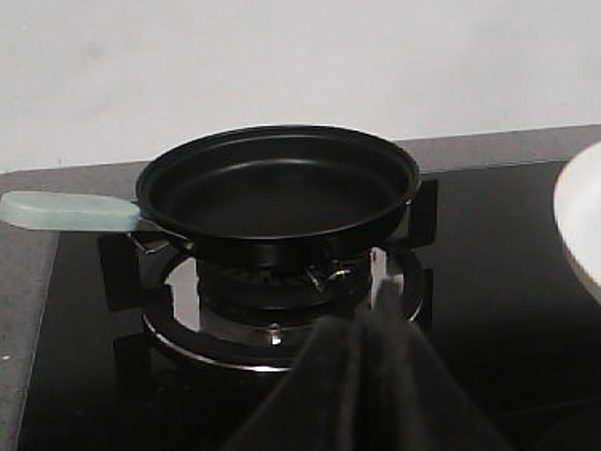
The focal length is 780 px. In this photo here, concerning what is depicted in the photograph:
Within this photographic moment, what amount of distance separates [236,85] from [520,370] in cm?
40.4

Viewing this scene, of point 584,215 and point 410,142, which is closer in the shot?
point 584,215

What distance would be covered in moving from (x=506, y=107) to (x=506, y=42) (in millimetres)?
69

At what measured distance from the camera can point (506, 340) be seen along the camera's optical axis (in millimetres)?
462

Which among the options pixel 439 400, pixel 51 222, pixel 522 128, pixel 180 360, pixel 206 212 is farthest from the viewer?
pixel 522 128

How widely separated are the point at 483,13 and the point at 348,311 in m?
0.411

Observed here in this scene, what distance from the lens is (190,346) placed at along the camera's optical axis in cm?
44.9

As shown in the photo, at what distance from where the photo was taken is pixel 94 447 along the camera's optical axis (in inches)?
15.50

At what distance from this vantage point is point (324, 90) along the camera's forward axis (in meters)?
0.745

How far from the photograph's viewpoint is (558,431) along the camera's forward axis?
1.274 ft

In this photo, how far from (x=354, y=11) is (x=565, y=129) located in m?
0.267

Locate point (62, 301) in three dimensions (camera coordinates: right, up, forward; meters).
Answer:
(-0.150, -0.048, 0.520)

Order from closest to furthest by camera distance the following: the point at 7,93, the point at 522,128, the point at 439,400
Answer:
the point at 439,400
the point at 7,93
the point at 522,128

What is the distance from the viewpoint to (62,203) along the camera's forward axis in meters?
0.379

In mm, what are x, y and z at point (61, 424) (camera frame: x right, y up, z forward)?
(-119, -99, 411)

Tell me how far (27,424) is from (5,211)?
116 millimetres

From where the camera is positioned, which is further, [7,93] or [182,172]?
[7,93]

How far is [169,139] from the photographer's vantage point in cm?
73.8

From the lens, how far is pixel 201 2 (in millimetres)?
687

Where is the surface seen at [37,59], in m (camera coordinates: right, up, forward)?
(-0.221, 0.141, 0.685)

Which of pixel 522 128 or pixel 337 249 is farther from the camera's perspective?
pixel 522 128

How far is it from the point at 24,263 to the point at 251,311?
199 millimetres

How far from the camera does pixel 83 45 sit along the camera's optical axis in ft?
2.252
